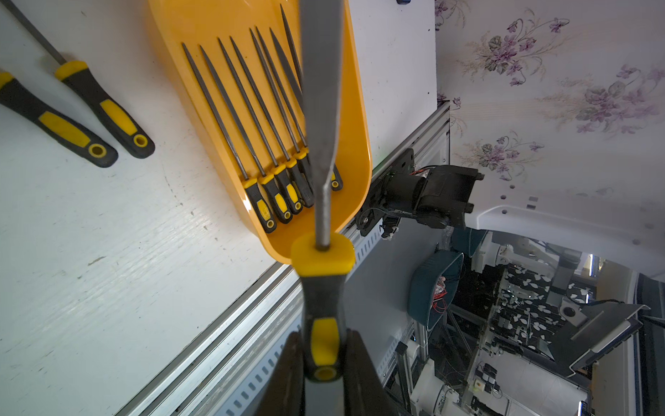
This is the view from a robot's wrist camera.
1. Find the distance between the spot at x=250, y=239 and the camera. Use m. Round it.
I'd say 0.27 metres.
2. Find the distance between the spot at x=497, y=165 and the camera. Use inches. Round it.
About 24 inches from the camera.
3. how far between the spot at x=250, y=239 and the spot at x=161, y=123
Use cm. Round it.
About 13 centimetres.
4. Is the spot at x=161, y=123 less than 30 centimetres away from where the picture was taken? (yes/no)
Yes.
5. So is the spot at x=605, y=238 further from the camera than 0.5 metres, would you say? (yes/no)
No.
